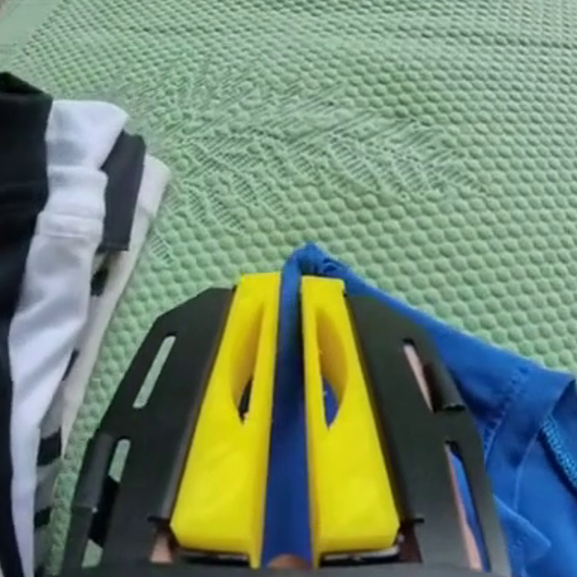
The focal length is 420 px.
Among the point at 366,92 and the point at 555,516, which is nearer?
the point at 555,516

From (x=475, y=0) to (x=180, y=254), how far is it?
9.07 inches

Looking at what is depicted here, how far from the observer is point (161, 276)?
18.8 cm

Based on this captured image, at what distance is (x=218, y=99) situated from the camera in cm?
20.9

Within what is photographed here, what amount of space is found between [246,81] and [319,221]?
0.301ft

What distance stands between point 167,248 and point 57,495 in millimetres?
130

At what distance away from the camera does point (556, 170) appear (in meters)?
0.176

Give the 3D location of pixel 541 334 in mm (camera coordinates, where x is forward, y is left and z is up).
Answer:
(161, -109, -20)

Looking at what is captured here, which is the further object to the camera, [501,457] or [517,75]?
[517,75]

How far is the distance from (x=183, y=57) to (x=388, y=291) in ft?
0.585

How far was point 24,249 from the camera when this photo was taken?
128 mm

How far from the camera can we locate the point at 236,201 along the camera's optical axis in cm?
19.2

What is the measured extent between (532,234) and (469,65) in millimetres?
99

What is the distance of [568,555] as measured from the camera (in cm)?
13.2

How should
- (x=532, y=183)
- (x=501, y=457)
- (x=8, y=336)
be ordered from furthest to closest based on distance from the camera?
(x=532, y=183) → (x=501, y=457) → (x=8, y=336)

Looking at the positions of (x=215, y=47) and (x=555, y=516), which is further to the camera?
(x=215, y=47)

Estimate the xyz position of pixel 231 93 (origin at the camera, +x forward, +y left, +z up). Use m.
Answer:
(0.208, 0.030, 0.103)

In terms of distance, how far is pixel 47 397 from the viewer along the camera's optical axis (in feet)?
0.446

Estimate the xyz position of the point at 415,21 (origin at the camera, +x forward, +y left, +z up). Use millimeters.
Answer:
(206, -72, 153)

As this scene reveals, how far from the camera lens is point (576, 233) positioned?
16.8cm

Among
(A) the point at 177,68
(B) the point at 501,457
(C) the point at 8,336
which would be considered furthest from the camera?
(A) the point at 177,68

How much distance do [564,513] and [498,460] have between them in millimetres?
42

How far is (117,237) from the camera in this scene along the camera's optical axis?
0.162m
